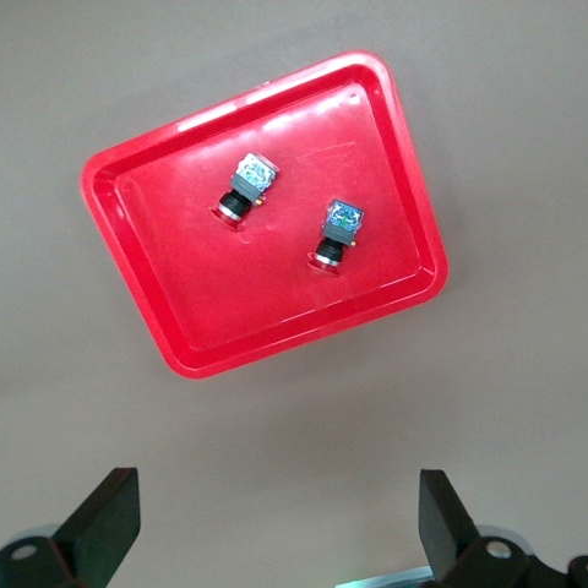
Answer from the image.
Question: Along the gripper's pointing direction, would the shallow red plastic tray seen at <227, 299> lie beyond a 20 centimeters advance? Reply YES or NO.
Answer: YES

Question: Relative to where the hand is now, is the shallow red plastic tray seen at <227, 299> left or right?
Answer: left

